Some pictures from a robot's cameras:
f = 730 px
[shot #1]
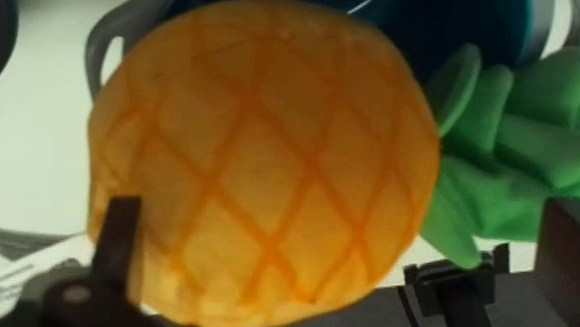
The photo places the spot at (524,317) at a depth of 0.695 m.
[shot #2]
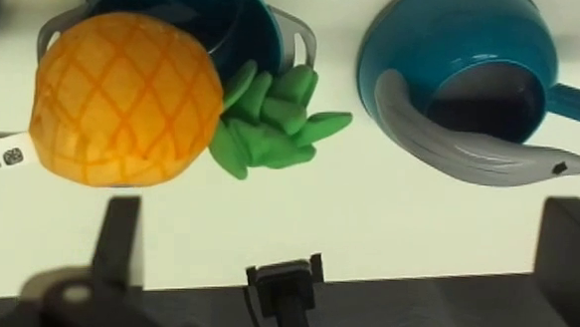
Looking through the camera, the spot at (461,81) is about 0.462 m away.
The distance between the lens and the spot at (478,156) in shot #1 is 0.217 m.
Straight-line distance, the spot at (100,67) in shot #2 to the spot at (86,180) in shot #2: 0.053 m.
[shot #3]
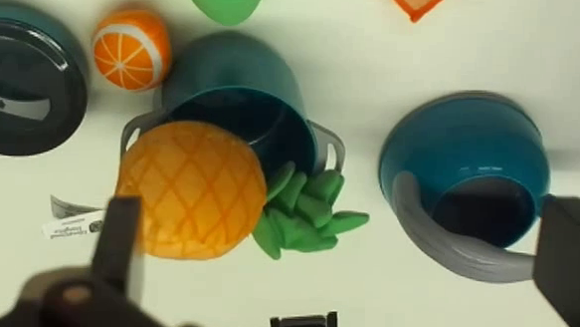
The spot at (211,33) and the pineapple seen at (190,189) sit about 0.148 m from each other.
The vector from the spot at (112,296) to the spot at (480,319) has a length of 0.662 m.
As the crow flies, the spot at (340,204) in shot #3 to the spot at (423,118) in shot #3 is 0.105 m.
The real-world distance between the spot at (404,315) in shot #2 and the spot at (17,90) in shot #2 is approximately 0.579 m.
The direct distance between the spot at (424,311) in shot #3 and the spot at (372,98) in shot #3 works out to 0.249 m.
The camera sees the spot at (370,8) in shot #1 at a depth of 0.285 m.
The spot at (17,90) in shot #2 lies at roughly 0.458 m from the camera.
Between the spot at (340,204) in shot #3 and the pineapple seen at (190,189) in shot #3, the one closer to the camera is the pineapple seen at (190,189) in shot #3.
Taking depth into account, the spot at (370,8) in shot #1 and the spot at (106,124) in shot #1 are 0.148 m apart.
